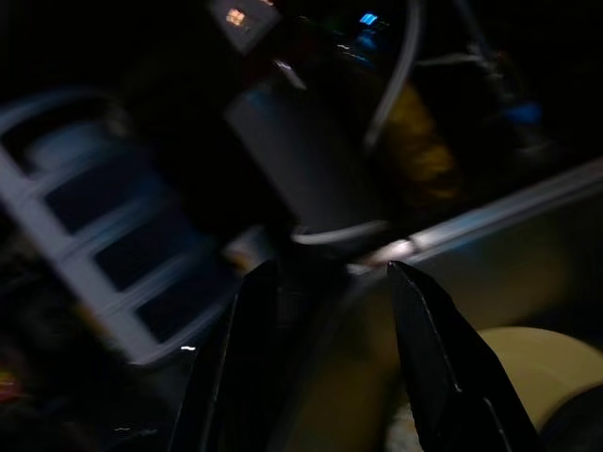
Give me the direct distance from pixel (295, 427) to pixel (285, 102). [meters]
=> 0.342 m
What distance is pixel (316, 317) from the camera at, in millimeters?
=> 436 mm
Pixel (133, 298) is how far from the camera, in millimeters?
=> 554 mm
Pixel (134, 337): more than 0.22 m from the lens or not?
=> yes
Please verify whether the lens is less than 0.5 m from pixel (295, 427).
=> yes
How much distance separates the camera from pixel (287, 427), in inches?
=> 13.0 in
